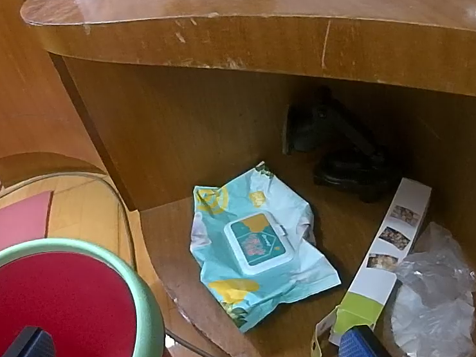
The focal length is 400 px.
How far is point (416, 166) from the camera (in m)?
0.464
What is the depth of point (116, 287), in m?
0.363
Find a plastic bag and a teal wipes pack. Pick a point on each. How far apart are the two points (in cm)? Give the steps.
Plastic bag: at (431, 316), depth ≈ 33.1 cm
Teal wipes pack: at (256, 255), depth ≈ 44.6 cm
Offset in the image plane ≈ 17.0 cm
Depth offset = 44.6 − 33.1 = 11.5 cm
Distance = √(offset in the image plane² + depth offset²) = √(17.0² + 11.5²) = 20.5 cm
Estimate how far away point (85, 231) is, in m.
0.769
